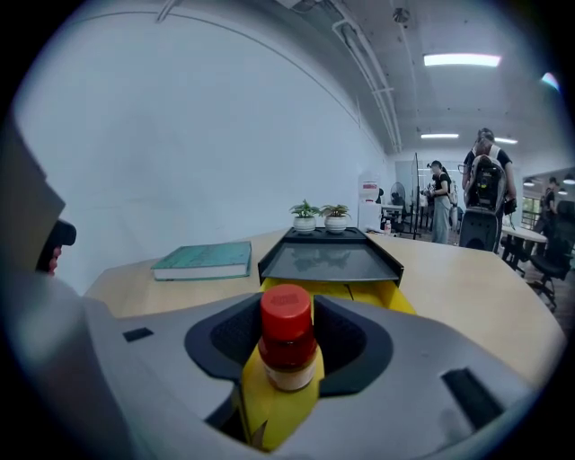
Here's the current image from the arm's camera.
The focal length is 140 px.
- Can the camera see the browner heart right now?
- no
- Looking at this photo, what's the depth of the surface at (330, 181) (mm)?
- The camera is 1222 mm from the surface at (330, 181).
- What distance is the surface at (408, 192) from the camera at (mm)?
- Its depth is about 3572 mm.
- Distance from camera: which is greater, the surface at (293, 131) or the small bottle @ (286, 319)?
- My answer is the surface at (293, 131).
